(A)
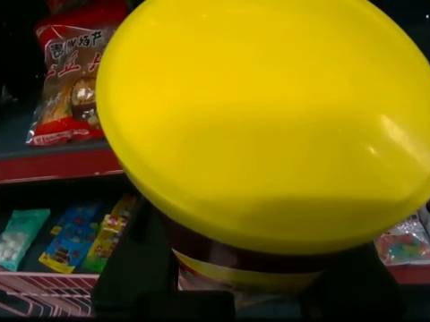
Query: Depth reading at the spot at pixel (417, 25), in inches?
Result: Maybe 22.9 inches.
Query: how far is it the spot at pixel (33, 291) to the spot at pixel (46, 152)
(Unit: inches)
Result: I get 12.8 inches.
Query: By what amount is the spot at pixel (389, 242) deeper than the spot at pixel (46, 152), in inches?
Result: 7.7 inches more distance.
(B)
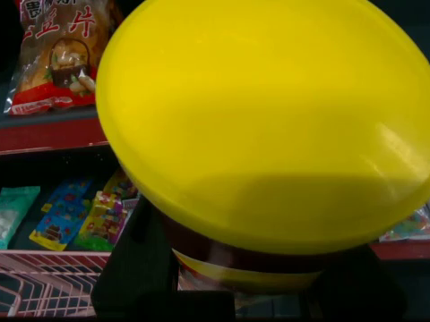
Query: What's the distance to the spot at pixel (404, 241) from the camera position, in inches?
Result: That's 24.5 inches.
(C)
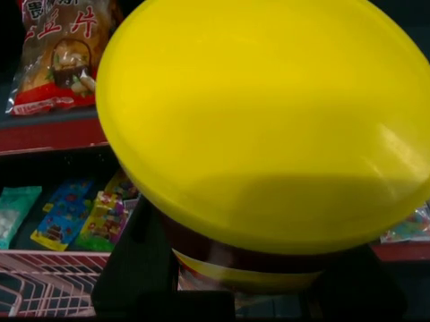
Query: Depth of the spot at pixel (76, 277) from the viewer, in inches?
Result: Roughly 23.2 inches from the viewpoint.
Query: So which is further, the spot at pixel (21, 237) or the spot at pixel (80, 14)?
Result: The spot at pixel (21, 237), I'd say.
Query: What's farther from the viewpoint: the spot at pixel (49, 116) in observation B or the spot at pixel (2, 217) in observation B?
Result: The spot at pixel (2, 217) in observation B is the more distant one.
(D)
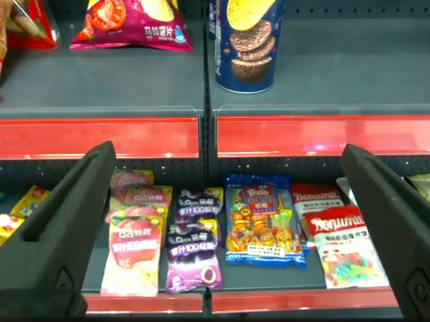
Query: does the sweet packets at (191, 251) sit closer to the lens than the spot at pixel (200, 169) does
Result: Yes
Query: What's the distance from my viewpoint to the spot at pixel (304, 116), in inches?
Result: It's roughly 10.8 inches from the lens.
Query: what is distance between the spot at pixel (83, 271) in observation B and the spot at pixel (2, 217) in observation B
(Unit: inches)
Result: Approximately 18.2 inches.
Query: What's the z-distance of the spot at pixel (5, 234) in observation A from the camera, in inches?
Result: I'd estimate 34.4 inches.
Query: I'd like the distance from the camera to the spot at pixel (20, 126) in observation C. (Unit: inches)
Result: It's about 17.0 inches away.
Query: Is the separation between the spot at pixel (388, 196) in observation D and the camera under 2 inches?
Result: No
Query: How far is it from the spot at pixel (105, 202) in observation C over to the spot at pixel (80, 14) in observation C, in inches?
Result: 19.6 inches or so.
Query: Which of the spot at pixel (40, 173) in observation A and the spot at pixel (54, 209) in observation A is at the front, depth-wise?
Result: The spot at pixel (40, 173) in observation A is closer.
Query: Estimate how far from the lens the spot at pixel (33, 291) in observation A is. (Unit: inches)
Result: About 23.0 inches from the camera.
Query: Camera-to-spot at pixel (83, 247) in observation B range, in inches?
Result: It's roughly 27.8 inches from the lens.
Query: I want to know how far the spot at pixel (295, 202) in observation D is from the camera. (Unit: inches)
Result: The spot at pixel (295, 202) in observation D sits about 27.4 inches away.
